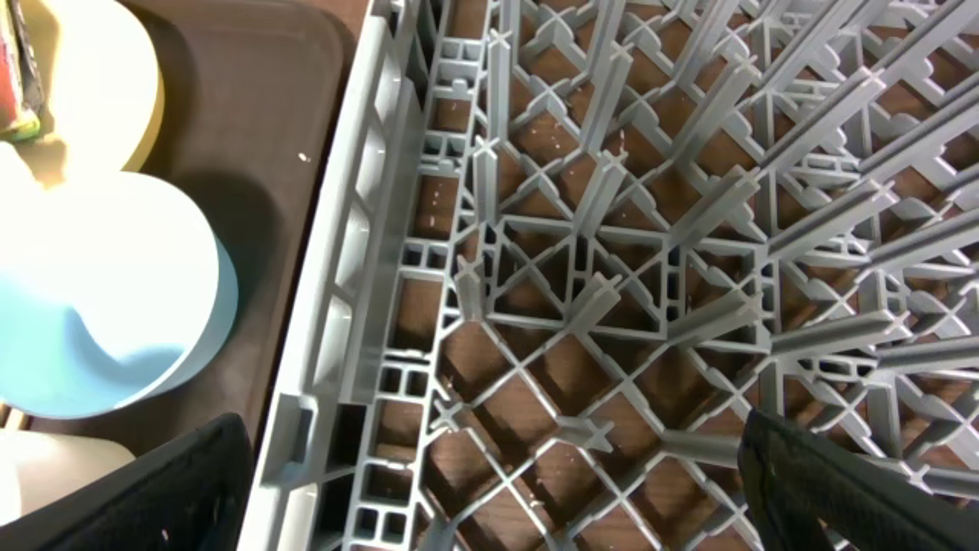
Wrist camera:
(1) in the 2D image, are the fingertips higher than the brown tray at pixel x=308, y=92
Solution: no
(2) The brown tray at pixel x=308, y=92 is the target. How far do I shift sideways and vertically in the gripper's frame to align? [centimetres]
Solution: left: 11.5 centimetres and up: 4.5 centimetres
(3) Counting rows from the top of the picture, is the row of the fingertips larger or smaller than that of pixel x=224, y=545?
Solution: smaller
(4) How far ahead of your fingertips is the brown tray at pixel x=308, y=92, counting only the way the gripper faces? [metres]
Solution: 0.264 metres
